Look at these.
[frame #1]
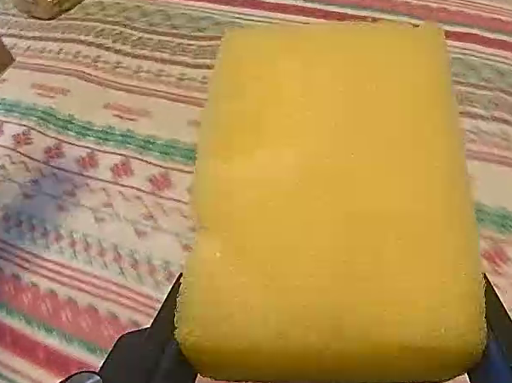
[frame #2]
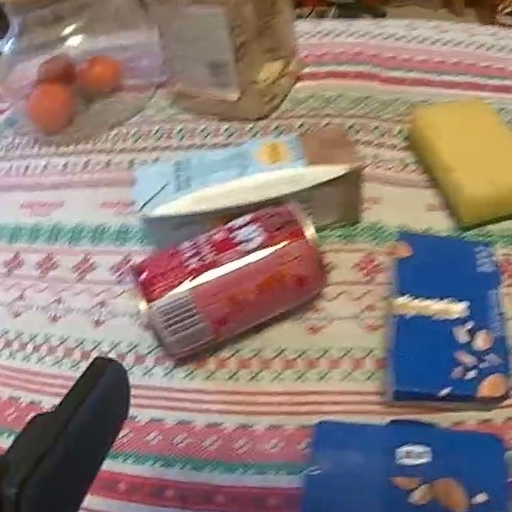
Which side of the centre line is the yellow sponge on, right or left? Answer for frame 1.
right

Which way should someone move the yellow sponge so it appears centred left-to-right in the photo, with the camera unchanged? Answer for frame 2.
left

